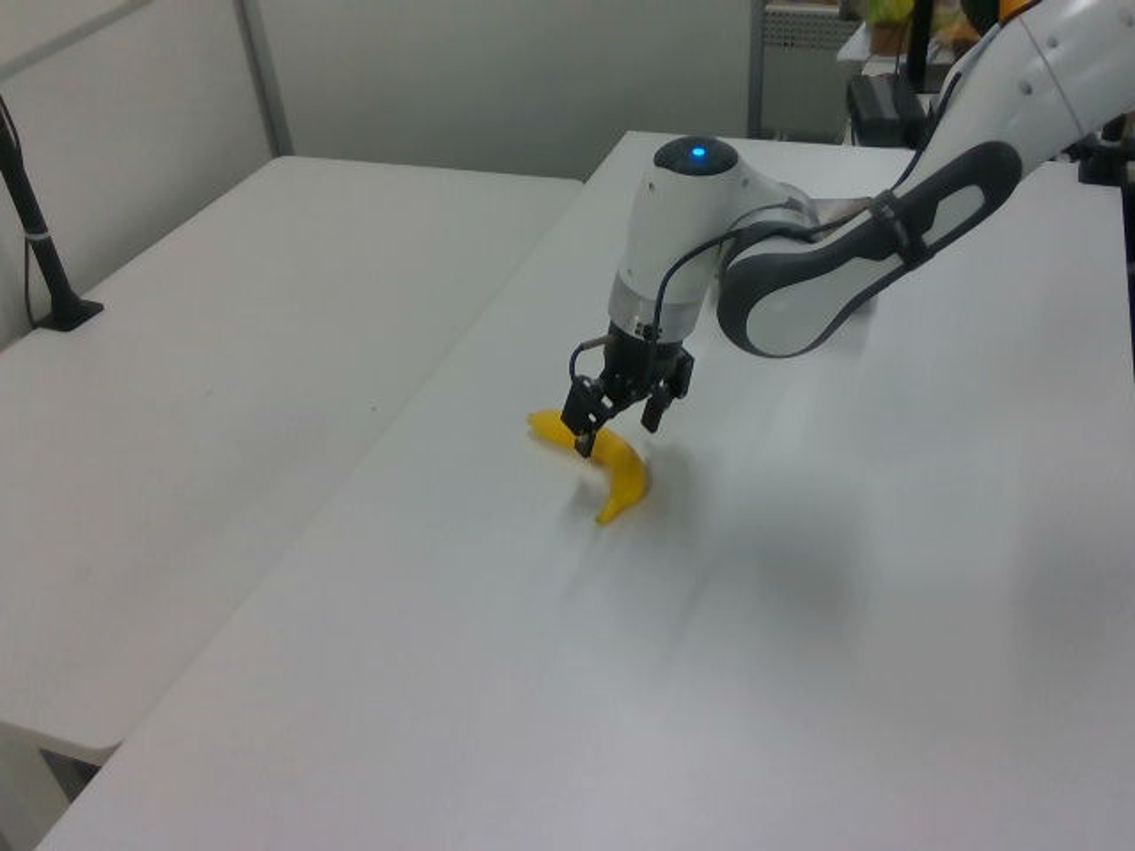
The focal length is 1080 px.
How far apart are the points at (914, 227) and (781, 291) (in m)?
0.113
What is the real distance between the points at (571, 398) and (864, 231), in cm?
34.3
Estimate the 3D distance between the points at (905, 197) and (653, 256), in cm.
21.9
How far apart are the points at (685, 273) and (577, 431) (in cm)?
20.8
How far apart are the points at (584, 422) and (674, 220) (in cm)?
24.4
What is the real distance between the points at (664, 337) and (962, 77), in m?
0.332
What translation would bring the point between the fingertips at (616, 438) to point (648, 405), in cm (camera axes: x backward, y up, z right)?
-0.8, 3.6, 3.5
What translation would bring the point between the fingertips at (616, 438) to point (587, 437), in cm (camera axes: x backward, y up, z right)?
4.8, 0.2, -3.1
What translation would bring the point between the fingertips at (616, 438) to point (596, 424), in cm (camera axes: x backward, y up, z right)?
6.4, 1.5, -2.3
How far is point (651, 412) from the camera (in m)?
1.166
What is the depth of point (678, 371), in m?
1.123
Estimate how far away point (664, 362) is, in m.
1.044
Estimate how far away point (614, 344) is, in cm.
104.6
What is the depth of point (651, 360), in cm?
103.6
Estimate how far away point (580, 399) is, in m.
1.063
